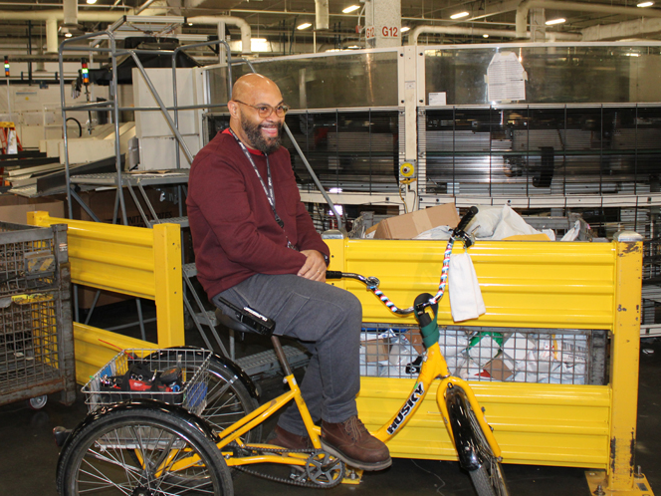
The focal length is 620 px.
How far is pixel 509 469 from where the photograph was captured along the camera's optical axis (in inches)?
119

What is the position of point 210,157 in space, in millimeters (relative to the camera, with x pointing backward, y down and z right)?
(-2271, -331, -441)

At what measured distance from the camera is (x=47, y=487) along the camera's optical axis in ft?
9.37

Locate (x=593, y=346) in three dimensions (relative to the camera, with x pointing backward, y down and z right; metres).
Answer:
(-2.86, 0.44, 1.18)

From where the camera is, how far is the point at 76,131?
10583 millimetres

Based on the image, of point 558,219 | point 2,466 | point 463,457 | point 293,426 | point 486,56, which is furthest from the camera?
point 486,56

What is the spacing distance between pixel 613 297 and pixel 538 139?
226cm

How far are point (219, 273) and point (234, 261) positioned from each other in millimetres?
93

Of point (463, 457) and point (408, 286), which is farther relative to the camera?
point (408, 286)

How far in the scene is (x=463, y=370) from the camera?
301 centimetres

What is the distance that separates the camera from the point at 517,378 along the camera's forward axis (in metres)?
2.97

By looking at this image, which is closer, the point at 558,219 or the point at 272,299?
the point at 272,299

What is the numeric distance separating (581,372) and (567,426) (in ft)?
0.90

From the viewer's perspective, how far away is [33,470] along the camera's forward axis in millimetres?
3020

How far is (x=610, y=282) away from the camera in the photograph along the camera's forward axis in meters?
2.66

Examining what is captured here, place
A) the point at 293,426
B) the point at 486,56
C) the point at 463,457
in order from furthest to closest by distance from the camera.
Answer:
the point at 486,56, the point at 293,426, the point at 463,457

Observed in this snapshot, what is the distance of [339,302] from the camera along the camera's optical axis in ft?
7.40

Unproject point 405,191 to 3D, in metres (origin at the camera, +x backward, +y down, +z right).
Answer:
(-4.79, -0.43, 0.57)

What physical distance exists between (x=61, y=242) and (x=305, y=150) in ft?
7.24

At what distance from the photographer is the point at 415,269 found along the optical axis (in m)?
2.77

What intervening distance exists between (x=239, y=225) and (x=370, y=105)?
2.94 m

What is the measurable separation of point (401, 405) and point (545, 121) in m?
2.85

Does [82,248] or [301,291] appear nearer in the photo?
[301,291]
